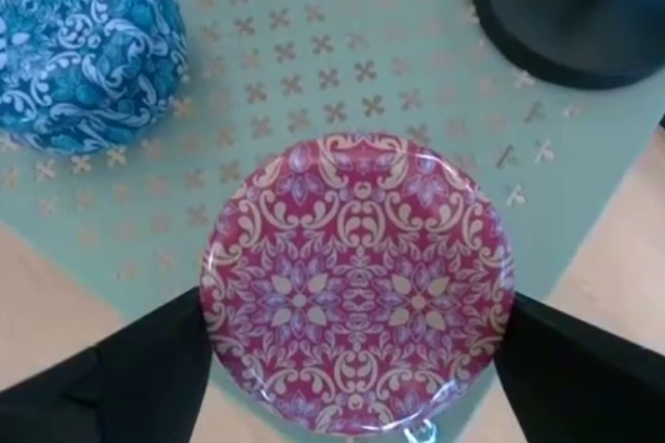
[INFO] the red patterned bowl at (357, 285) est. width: 5.9cm
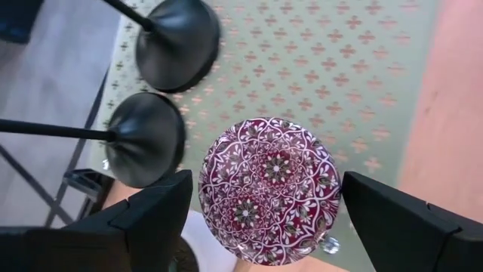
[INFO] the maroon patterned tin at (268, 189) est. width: 6.2cm
